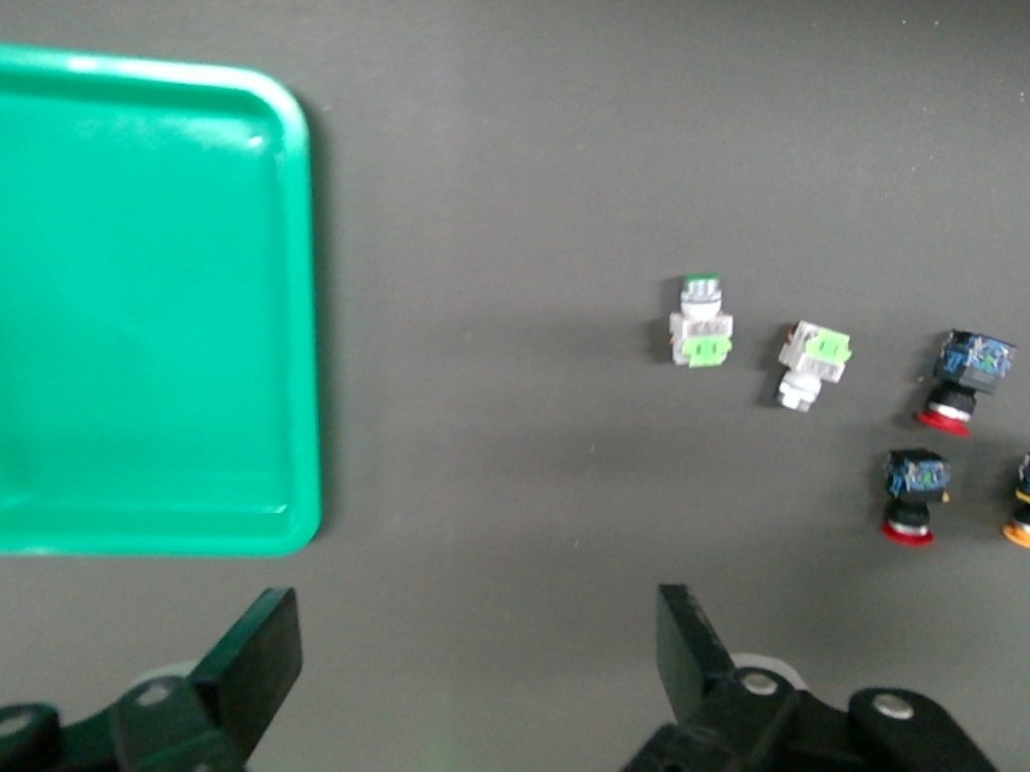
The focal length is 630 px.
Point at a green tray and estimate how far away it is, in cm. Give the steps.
Pixel: (158, 402)
Endpoints: (160, 61), (160, 552)
Size in pixels = 552 - 61 = 491 px
True size ~ 32.9 cm
Depth = focal length * true size / size in pixels = 630 * 32.9 / 491 = 42.2 cm
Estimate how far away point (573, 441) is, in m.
0.488
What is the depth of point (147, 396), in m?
0.446
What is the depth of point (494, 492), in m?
0.497
